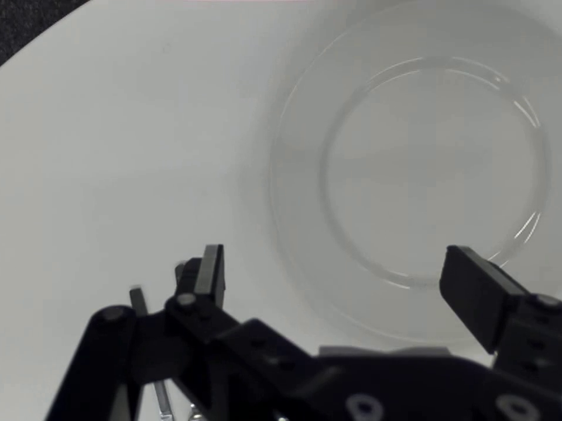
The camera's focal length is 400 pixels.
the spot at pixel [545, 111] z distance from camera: 32.1 centimetres
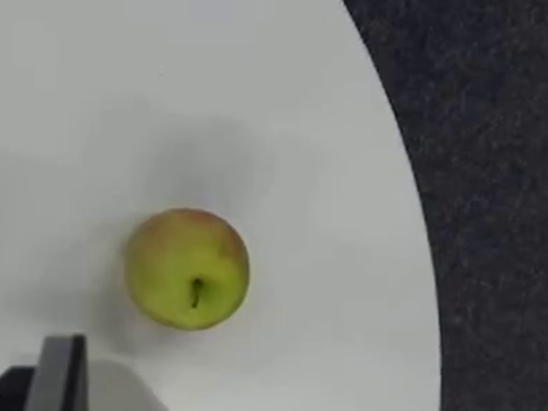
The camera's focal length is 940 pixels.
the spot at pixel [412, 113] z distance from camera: 144.5 centimetres
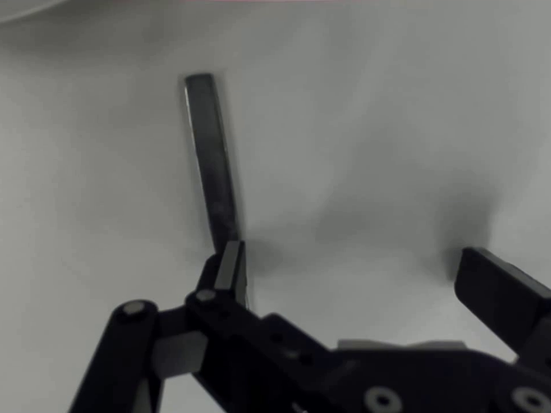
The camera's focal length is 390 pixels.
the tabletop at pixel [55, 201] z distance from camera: 15.5 centimetres
